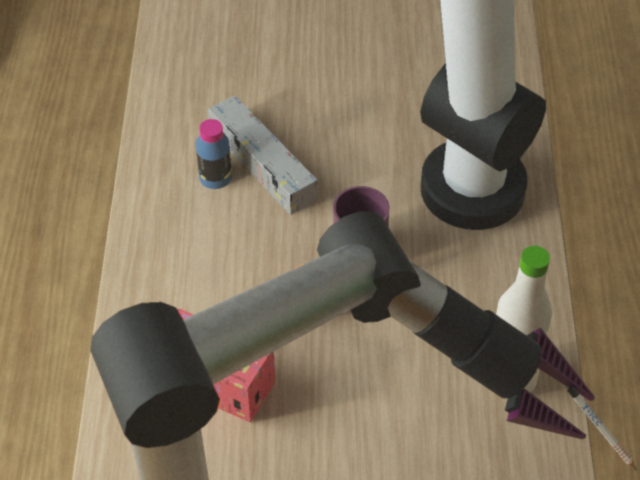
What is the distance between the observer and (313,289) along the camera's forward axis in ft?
3.49

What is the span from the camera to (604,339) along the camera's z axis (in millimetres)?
2695

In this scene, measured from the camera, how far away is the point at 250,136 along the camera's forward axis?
1.78 meters

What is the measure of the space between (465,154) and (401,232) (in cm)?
13.8

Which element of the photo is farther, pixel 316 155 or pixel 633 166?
pixel 633 166

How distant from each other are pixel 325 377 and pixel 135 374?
721 mm

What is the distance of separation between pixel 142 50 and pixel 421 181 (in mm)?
476

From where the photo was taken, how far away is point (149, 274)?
5.524ft

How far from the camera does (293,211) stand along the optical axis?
1.74 meters

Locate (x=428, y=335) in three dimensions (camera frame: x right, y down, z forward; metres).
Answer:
(0.097, 0.085, 1.200)

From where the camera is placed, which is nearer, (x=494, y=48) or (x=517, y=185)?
(x=494, y=48)

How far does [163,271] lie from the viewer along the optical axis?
5.533 feet

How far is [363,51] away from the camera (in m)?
1.94

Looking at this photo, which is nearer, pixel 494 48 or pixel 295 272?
pixel 295 272

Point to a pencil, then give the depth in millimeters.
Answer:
[601,426], 1273 millimeters

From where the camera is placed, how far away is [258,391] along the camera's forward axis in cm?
153.2

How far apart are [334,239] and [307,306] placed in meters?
0.14

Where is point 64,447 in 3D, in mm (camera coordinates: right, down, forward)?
(-485, 394, 2543)
